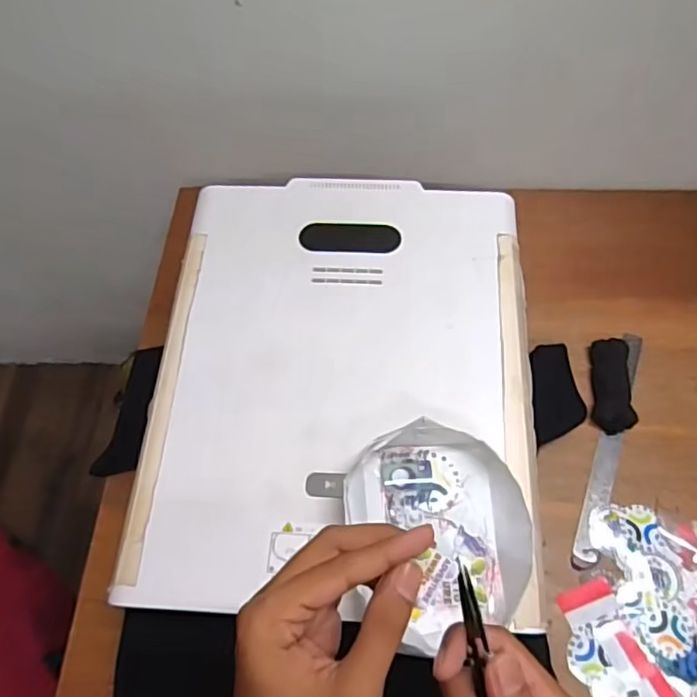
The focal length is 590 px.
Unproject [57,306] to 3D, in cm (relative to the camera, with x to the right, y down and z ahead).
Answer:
(-91.0, -13.2, 184.3)

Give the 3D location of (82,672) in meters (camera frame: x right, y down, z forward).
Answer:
(-0.294, 0.358, 0.653)

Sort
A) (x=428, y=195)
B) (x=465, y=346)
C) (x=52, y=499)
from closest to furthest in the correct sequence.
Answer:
(x=465, y=346) → (x=428, y=195) → (x=52, y=499)

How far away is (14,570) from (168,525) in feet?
1.945

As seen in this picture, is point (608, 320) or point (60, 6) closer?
point (608, 320)

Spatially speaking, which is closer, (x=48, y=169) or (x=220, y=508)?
(x=220, y=508)

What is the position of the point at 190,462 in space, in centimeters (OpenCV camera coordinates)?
(-16.2, 11.6, 60.5)

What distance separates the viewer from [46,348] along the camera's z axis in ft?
5.973

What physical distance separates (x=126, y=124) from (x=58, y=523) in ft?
3.956

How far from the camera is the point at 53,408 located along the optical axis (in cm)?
173.3

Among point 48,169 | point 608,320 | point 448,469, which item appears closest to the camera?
point 448,469

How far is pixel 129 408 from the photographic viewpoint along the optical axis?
2.591 feet

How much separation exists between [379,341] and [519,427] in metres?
0.174

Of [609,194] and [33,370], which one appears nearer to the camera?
[609,194]

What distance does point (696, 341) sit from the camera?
82.0 centimetres

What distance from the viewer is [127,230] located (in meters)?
1.933

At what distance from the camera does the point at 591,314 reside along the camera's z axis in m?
0.846

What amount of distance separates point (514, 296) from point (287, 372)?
0.271 meters

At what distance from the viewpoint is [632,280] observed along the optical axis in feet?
2.957

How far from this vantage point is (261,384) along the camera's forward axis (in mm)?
644

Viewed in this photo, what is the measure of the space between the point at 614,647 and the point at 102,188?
72.22 inches

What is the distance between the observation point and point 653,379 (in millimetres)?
801

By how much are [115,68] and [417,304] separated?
5.402 ft
